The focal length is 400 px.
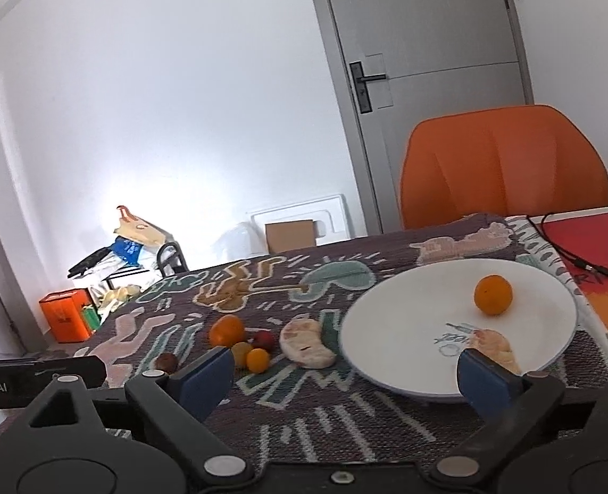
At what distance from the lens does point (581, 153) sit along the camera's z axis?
2.230ft

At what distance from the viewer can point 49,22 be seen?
176.3 cm

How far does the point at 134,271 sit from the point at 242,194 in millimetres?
710

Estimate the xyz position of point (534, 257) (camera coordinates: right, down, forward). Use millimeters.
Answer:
(270, 11, 409)

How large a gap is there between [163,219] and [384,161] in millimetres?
1202

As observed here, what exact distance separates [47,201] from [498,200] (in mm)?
2546

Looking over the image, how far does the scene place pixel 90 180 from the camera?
2080 mm

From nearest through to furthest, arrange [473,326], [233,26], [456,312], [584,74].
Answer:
[473,326] → [456,312] → [584,74] → [233,26]

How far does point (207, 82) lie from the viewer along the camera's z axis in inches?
69.68

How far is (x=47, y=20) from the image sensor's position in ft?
5.776

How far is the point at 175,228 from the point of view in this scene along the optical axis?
207.9 cm

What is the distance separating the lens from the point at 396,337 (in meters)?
0.354

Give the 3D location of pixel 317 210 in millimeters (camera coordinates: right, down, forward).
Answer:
(64, -170, 1862)

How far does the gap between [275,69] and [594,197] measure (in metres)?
1.456

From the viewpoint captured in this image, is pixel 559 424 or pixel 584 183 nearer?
pixel 559 424

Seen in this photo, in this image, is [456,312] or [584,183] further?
[584,183]

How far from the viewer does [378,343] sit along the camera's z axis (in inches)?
13.38

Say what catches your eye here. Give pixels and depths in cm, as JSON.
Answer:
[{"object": "orange chair", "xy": [505, 161], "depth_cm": 78.9}, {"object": "peeled citrus segment", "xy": [494, 345], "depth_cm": 28.1}, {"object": "pale peeled segment", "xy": [306, 343], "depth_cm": 37.9}, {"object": "white plate", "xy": [385, 326], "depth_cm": 36.3}]
